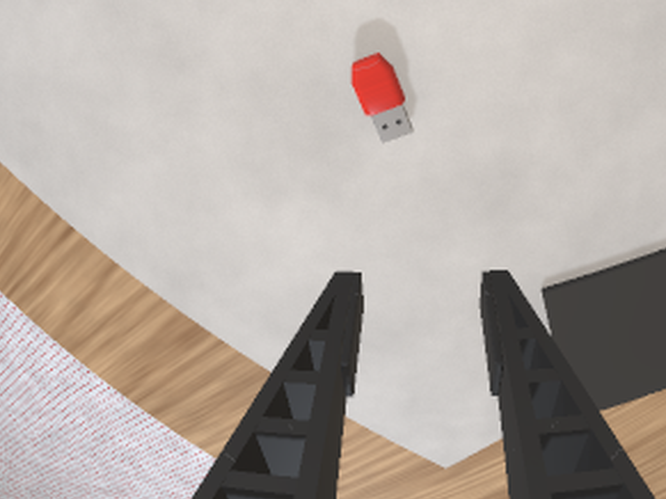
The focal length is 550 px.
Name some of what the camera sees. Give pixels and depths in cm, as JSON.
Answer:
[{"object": "USB stick", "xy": [381, 97], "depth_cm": 18.2}, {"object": "tile", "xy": [651, 317], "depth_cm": 23.6}]

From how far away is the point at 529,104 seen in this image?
18.6 centimetres

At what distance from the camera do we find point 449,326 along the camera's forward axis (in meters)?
0.251

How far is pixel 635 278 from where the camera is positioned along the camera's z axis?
0.732 ft

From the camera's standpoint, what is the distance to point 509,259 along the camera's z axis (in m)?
0.227

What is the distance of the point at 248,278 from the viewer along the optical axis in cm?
24.6

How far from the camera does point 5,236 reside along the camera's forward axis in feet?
0.834

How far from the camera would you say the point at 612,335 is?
244 mm

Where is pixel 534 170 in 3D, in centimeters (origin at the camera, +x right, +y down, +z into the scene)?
(7.8, -2.9, 20.1)

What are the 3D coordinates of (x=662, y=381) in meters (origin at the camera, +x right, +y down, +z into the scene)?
(0.179, 0.082, 0.264)

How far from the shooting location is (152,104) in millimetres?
202
